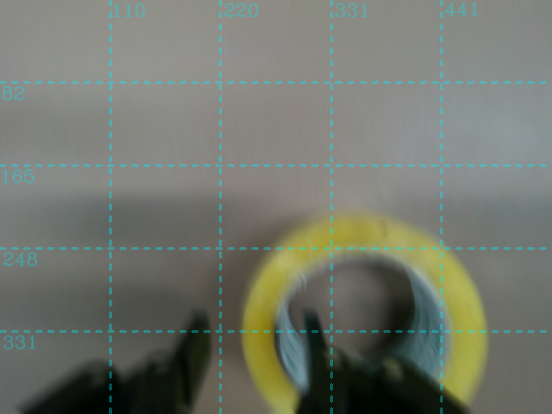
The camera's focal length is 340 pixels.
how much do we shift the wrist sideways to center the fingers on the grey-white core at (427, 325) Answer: 0.087 metres to the right
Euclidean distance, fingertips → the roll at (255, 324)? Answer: 0.012 metres
